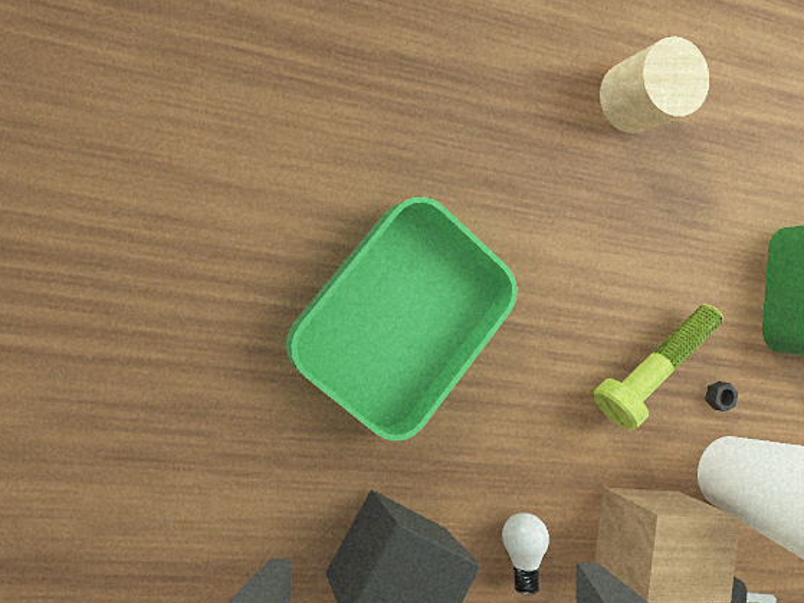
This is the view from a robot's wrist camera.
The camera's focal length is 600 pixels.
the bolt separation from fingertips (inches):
10.1
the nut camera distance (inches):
15.0
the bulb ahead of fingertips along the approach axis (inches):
7.2
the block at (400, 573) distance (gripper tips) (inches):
6.0
